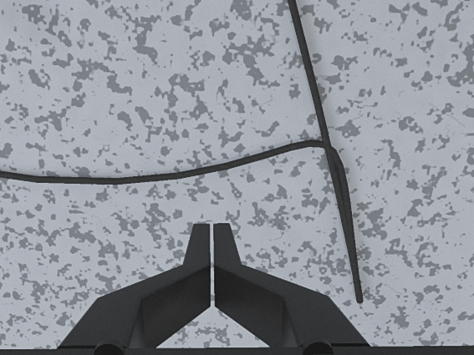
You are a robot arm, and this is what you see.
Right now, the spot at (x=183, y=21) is 4.9 inches from the gripper tips.
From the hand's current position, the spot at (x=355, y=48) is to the right.
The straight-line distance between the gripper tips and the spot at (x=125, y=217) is 5.0 inches.
